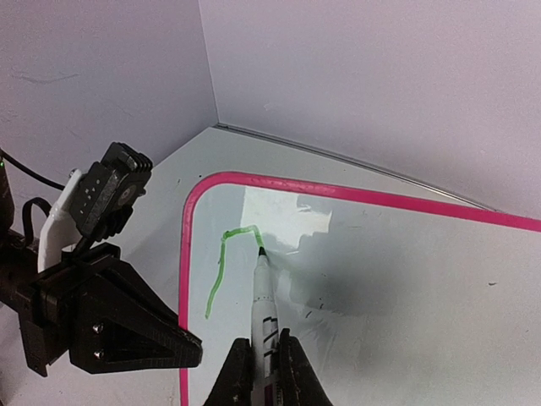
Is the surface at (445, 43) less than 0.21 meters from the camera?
no
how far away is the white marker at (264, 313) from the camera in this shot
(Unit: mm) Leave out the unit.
101
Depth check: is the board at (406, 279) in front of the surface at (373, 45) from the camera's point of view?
yes
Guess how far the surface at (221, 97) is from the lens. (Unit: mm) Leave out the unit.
710
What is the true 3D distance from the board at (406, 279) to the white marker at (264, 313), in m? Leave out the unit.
0.069
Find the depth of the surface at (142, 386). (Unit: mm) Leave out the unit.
280
